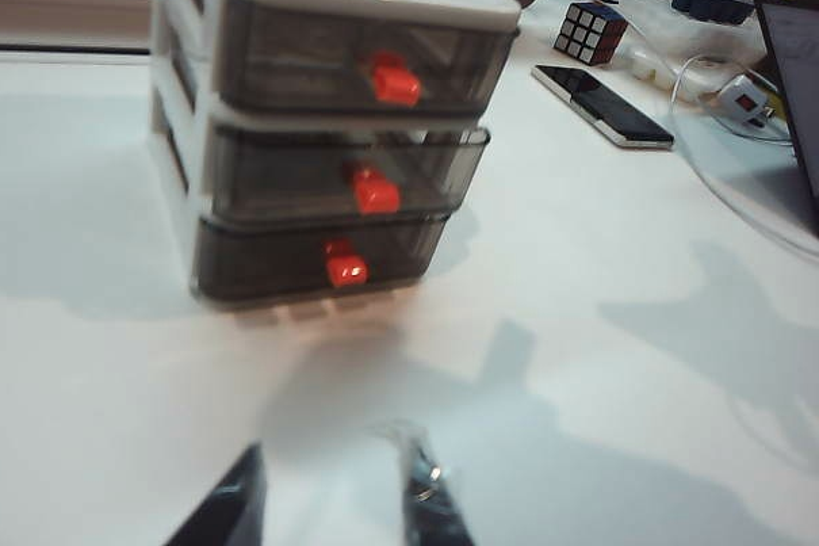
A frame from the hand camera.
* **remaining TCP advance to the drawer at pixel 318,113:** 7.0 inches
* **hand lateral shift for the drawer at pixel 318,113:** left by 1.0 inches
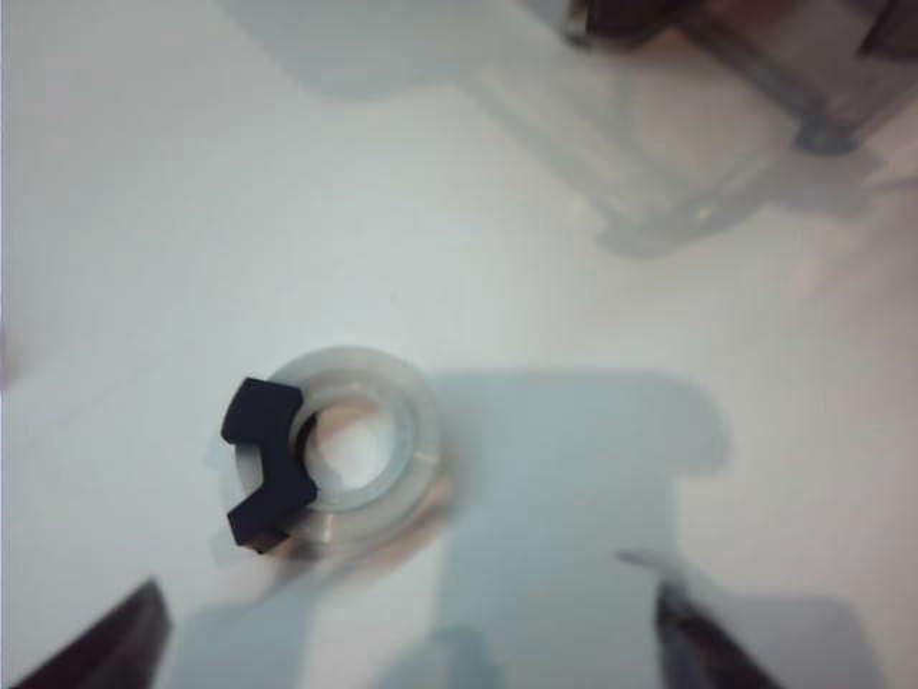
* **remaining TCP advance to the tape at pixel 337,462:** 2.7 inches
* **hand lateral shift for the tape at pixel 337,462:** left by 1.0 inches
